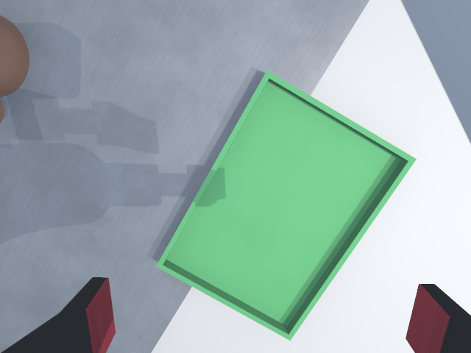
To land the fingertips on pixel (380,80), translate the gripper 10.6 centimeters to the right, 7.5 centimeters up and 16.8 centimeters forward.
The distance separating the tray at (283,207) from the fingertips is 15.7 centimeters.
Projected onto the approach axis, the distance from the fingertips to pixel (143,196) comes to 16.1 centimeters.
The distance from the fingertips to pixel (94,257) is 22.3 centimeters.
